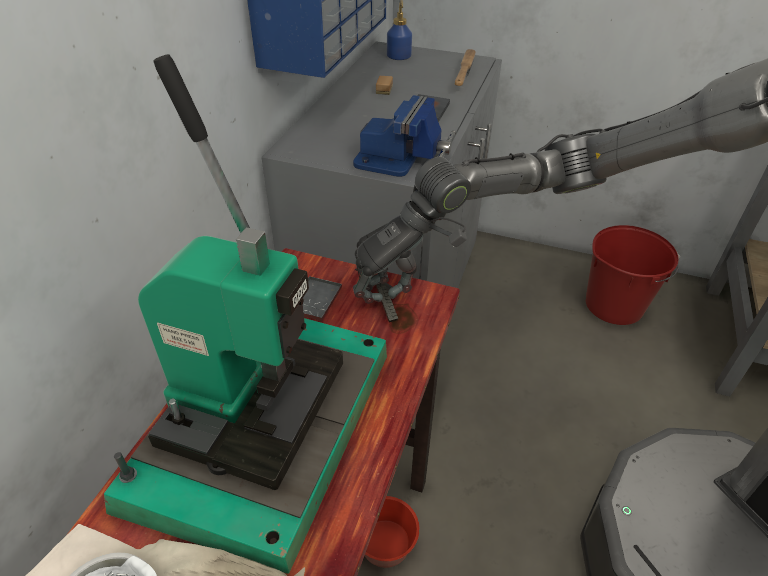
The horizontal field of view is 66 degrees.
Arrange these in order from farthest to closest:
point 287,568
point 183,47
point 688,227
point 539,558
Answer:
point 688,227 → point 539,558 → point 183,47 → point 287,568

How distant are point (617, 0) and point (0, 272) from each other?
5.927ft

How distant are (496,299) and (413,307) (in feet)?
3.71

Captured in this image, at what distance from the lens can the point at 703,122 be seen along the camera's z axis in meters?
0.92

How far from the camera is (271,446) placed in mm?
816

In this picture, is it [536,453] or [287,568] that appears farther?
[536,453]

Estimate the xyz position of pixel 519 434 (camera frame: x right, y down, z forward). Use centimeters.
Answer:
(40.5, 43.8, 176.8)

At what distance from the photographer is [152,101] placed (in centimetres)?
98.9

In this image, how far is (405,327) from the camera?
109.2cm

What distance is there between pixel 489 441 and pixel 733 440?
0.63 m

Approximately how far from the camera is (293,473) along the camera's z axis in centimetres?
81.4

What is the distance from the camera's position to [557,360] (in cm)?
198.6

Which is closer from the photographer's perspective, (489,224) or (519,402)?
(519,402)

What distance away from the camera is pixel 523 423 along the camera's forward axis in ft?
5.90

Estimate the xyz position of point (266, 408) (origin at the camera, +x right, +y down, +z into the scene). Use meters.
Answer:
(-0.162, 0.166, 0.814)

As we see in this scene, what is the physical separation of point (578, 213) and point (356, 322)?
1498 mm

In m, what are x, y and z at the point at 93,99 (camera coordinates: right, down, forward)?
(-0.426, -0.276, 0.867)

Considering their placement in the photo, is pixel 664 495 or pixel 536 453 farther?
pixel 536 453

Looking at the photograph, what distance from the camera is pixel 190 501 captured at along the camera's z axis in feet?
2.58

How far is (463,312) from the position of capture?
2.15m

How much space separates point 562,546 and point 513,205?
132.0 centimetres

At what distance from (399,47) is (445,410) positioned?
1.12 m

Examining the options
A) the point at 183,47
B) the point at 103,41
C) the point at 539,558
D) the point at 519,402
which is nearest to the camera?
the point at 103,41
